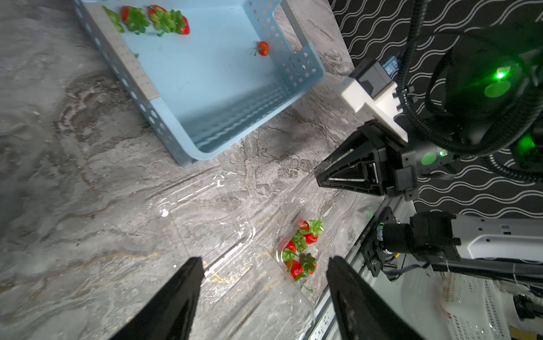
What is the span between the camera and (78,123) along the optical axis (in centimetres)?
19.1

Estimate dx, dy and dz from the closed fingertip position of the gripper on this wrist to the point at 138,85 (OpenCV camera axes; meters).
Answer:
(-0.106, -0.108, 0.060)

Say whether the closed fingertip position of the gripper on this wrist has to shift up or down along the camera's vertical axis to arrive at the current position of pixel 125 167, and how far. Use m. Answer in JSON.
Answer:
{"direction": "up", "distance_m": 0.044}

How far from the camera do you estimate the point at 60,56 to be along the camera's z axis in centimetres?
19.4

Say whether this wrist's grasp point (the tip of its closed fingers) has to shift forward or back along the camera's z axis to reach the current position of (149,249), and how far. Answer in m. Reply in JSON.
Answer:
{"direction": "forward", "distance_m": 0.108}

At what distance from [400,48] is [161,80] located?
2.278 feet

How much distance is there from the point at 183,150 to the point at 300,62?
292 millimetres

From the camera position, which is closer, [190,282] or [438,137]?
[190,282]

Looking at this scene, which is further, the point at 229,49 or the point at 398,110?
the point at 229,49

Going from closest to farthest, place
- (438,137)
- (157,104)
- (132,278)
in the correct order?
(157,104) → (132,278) → (438,137)

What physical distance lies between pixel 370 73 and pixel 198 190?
24.0cm

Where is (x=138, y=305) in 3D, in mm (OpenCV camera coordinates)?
(-128, 133, 188)

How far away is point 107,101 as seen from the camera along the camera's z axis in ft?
0.69

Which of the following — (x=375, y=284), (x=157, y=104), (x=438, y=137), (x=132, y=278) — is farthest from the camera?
(x=375, y=284)

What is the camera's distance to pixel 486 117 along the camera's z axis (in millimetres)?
192

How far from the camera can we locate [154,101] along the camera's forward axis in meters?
0.16

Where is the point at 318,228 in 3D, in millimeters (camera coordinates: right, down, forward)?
(86, 106, 321)

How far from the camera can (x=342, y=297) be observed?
0.09 m

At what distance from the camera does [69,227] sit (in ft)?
0.56

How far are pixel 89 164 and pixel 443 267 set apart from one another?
0.60 meters

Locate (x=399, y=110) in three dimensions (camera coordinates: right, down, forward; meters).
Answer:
(0.150, -0.054, 0.216)

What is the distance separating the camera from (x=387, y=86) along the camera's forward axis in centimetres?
20.6

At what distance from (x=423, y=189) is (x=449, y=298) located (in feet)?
1.03

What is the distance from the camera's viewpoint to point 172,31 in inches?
10.71

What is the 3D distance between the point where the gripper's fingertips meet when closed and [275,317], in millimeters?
238

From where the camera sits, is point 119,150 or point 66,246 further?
point 119,150

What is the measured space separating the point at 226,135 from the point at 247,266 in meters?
0.18
